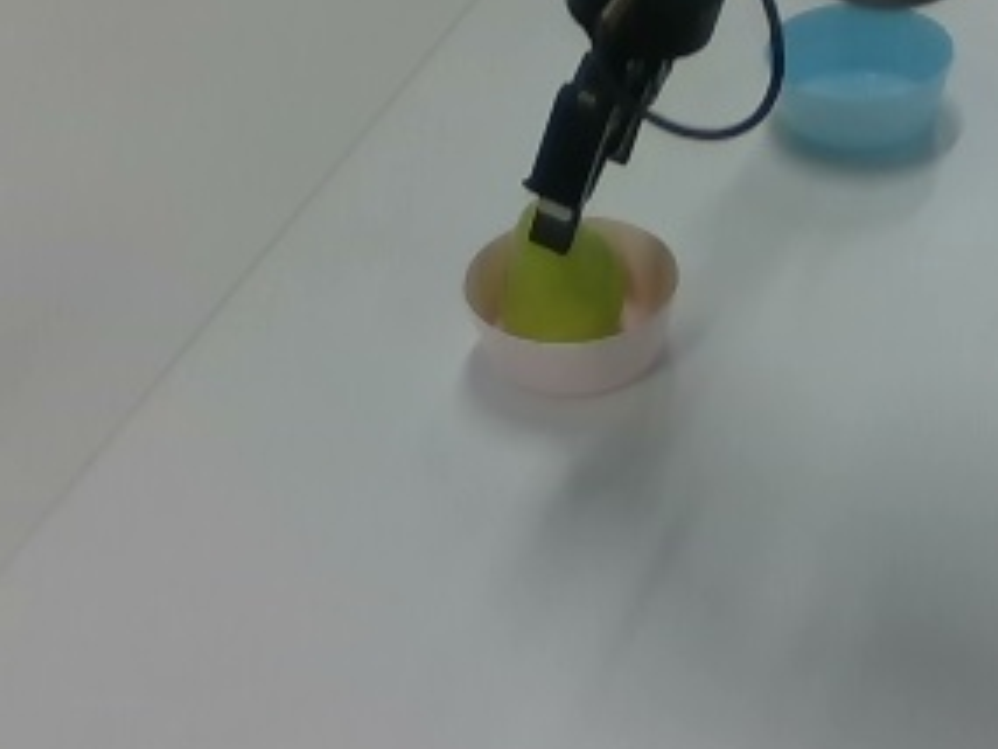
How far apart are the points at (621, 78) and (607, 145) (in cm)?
3.7
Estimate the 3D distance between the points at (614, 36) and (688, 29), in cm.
3.5
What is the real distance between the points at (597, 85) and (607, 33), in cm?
2.5
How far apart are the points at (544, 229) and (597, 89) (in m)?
0.085
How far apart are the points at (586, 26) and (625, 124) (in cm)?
5.4
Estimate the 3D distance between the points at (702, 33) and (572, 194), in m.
0.097
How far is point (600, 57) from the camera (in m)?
1.006
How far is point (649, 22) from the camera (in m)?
0.989
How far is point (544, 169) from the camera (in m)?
1.009
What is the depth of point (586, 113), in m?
0.989
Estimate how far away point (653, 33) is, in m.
0.993
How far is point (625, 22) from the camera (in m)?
0.991
